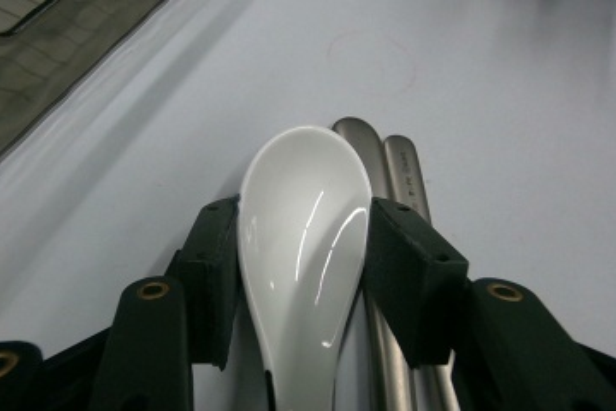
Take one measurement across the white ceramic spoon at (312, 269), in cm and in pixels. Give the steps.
Physical size ~ 3.1 cm
Opposite edges: (240, 264), (359, 273)
Size in pixels = sqrt((359 - 240)**2 + (273 - 264)**2) = 119 px
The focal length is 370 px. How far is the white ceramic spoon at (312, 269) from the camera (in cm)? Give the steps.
Depth = focal length * physical size / size in pixels = 370 * 3.1 / 119 = 9.6 cm
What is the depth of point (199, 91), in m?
0.14
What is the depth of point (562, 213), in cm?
13.2
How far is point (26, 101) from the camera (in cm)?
11.7
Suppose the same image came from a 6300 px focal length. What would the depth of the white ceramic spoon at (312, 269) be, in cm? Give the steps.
Depth = focal length * physical size / size in pixels = 6300 * 3.1 / 119 = 164.1 cm
